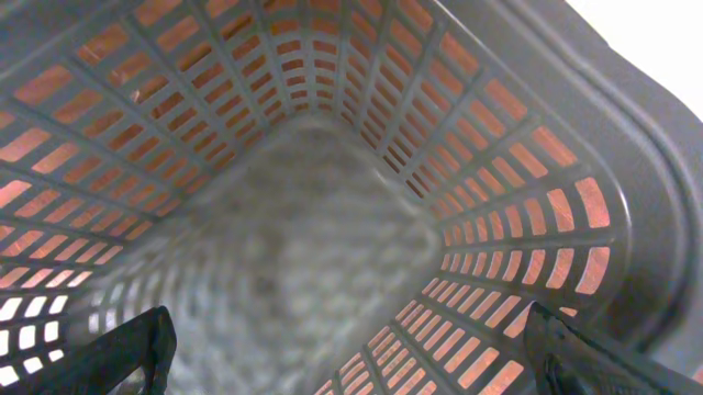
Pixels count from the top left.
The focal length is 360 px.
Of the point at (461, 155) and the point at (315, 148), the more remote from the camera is the point at (315, 148).
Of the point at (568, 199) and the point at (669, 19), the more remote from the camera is the point at (669, 19).
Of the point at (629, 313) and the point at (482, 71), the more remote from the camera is the point at (482, 71).
